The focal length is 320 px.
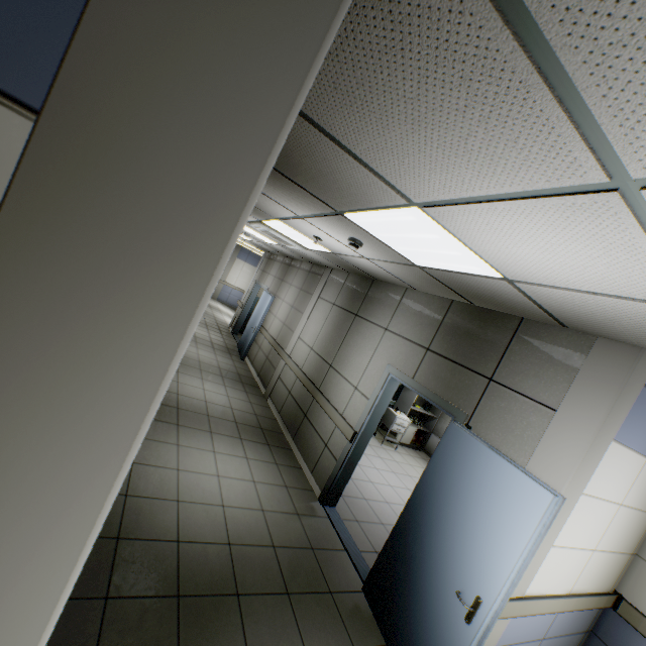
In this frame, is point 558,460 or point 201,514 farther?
point 201,514

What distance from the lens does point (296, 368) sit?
21.7 ft

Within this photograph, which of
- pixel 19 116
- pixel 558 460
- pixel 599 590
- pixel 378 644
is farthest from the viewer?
pixel 599 590

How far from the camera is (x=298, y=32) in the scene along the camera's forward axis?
52 cm

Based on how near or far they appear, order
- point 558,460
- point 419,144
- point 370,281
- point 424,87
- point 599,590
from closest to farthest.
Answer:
point 424,87 → point 419,144 → point 558,460 → point 599,590 → point 370,281

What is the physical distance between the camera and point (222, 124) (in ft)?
1.68

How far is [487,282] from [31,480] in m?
2.84

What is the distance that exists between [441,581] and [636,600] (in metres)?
2.54

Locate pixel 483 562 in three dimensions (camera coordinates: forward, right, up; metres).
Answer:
(2.52, 1.26, -1.87)

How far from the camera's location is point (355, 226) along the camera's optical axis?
2.92 meters

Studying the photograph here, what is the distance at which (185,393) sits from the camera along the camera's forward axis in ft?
18.9

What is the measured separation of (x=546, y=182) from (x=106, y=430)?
1.49 metres

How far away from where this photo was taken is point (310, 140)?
68.2 inches

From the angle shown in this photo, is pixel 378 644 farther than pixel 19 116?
Yes

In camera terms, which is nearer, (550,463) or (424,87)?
(424,87)

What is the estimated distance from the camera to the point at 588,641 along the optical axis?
3594 millimetres

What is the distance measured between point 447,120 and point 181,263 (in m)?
1.05

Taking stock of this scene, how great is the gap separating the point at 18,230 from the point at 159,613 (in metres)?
3.03

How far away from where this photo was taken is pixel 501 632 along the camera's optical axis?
262 centimetres

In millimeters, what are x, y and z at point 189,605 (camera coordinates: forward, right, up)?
(2492, -1032, -2177)

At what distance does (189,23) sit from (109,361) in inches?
20.7

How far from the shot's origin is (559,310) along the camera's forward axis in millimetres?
2439

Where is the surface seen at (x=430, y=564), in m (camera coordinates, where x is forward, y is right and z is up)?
(2.88, 0.96, -2.15)
